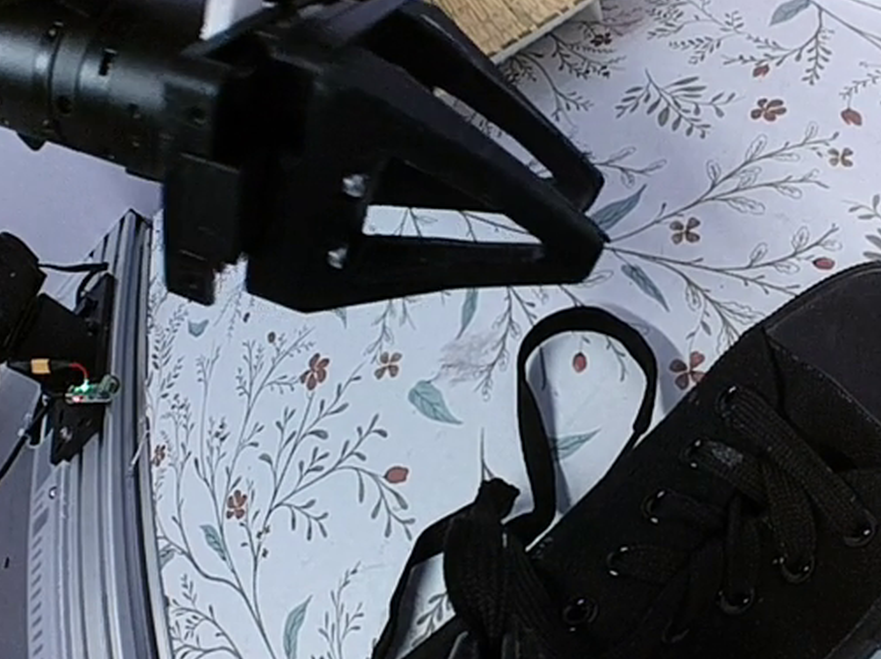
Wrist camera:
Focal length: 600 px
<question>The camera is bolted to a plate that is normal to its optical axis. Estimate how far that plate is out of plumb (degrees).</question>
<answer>45 deg</answer>
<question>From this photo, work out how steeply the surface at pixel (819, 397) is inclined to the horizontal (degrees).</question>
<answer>6 deg</answer>
